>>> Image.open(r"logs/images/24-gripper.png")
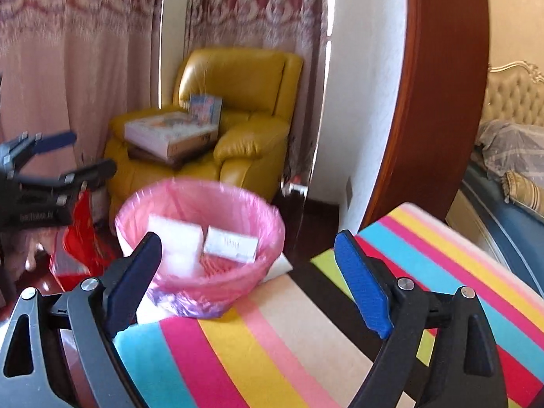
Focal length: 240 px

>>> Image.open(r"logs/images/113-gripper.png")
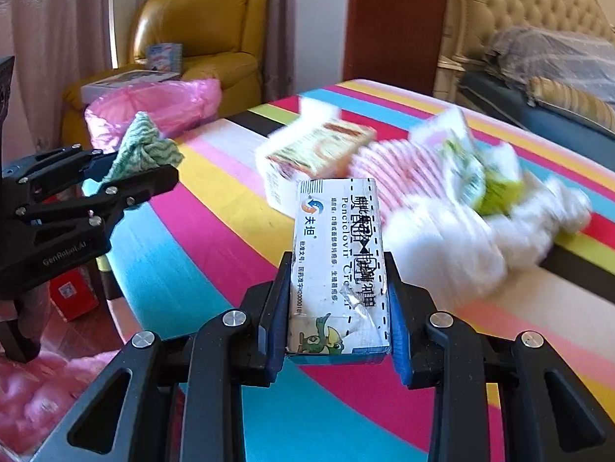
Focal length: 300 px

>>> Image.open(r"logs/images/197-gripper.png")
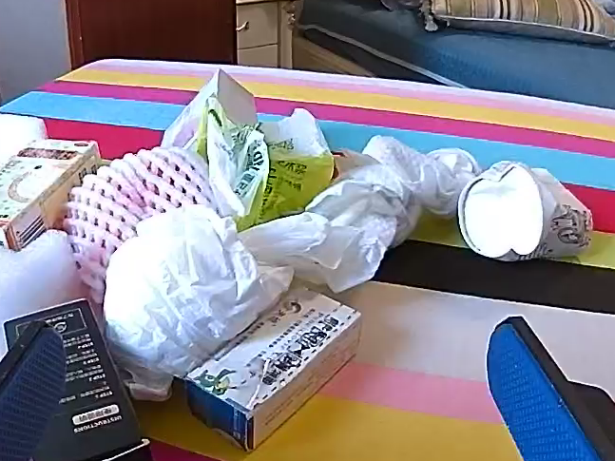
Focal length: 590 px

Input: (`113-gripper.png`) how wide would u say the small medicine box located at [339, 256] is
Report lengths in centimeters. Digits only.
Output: 3.2
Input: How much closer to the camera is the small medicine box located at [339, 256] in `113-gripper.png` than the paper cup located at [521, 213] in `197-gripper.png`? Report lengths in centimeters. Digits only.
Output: 17.8
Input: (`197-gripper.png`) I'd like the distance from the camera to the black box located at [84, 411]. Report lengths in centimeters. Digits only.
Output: 17.6
